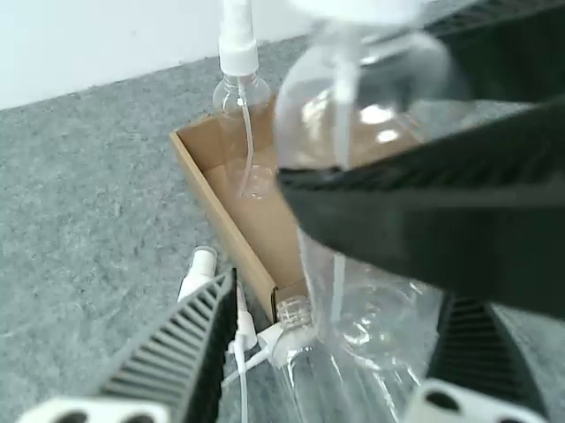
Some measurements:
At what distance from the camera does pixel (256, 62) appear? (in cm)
23.1 cm
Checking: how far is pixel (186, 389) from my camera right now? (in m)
0.078 m
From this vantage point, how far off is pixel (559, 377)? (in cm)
23.6 cm
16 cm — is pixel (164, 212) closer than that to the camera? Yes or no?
no
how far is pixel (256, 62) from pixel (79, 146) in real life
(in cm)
21.0 cm
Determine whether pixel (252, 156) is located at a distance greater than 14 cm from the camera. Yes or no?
yes
